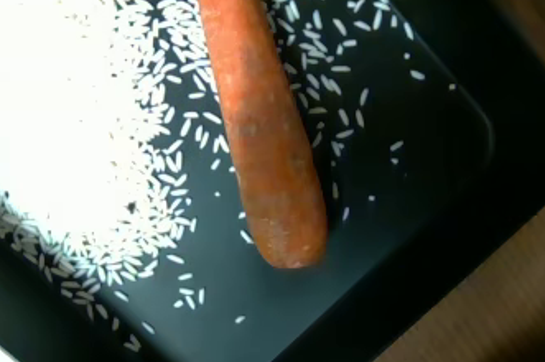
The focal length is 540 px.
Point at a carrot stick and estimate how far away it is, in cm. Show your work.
Pixel: (282, 199)
Opposite edges: (222, 115), (291, 99)
Size in pixels = sqrt((291 - 222)**2 + (115 - 99)**2) = 71 px
Real size ~ 2.4 cm
Distance = focal length * real size / size in pixels = 540 * 2.4 / 71 = 18.3 cm
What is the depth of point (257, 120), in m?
0.178
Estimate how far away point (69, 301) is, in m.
0.208
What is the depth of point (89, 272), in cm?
20.7
